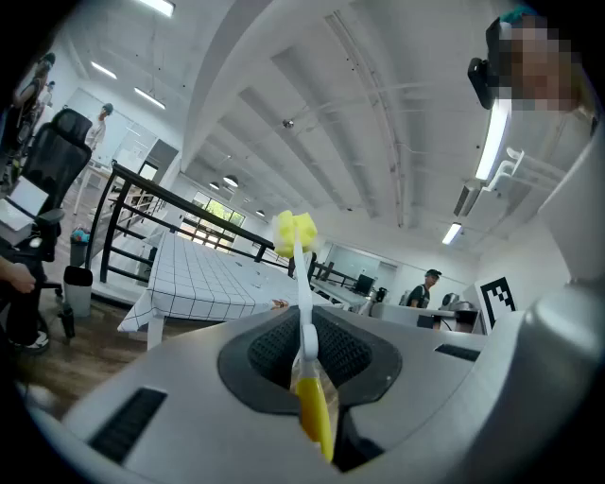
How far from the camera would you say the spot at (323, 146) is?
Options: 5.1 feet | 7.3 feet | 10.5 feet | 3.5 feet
10.5 feet
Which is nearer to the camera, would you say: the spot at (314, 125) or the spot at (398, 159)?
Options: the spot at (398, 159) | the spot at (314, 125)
the spot at (398, 159)
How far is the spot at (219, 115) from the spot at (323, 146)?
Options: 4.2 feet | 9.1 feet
9.1 feet
